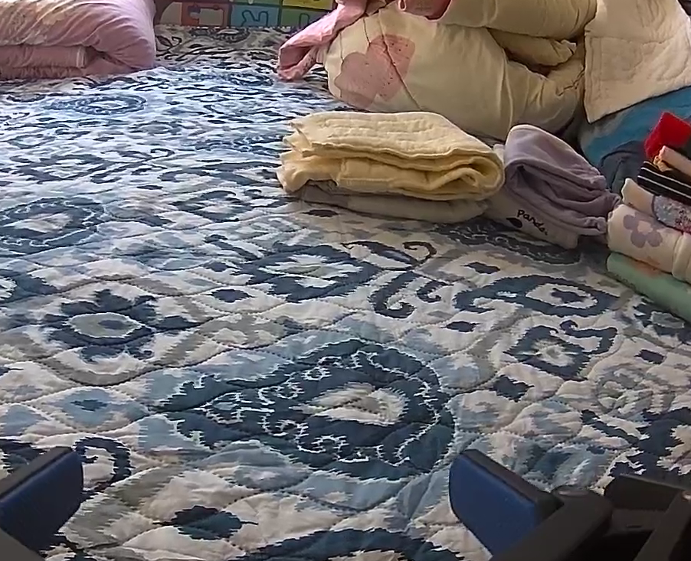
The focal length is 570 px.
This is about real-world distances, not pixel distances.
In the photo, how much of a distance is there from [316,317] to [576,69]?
89.2cm

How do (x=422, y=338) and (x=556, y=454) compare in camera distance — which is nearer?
(x=556, y=454)

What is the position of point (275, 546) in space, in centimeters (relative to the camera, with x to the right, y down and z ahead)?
(-3.6, 14.7, 29.0)

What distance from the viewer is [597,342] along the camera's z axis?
1.698 feet

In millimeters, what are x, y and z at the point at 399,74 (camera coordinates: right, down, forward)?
(115, -409, 1086)

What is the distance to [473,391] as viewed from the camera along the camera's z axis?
424mm

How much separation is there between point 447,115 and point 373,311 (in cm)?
69.5

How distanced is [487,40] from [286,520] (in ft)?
3.154

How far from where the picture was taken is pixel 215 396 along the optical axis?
0.377 meters

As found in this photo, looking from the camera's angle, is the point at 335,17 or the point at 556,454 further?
the point at 335,17

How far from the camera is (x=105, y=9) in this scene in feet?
3.875

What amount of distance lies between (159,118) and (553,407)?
811 millimetres

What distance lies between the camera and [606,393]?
45.5cm

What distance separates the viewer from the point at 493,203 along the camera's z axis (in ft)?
2.318

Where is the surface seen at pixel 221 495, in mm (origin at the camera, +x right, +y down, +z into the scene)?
(-71, 125, 310)

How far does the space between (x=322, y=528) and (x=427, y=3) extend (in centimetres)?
89.0

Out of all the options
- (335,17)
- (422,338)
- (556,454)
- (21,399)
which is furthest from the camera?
(335,17)

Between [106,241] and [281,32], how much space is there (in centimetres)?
146.0

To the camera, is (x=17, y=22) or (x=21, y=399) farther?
(x=17, y=22)

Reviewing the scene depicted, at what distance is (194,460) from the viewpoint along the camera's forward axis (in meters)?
0.329

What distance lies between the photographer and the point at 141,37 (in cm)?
125.0

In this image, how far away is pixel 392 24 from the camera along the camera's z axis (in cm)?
106.8

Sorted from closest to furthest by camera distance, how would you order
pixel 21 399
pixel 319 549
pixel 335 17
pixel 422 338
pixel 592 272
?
1. pixel 319 549
2. pixel 21 399
3. pixel 422 338
4. pixel 592 272
5. pixel 335 17
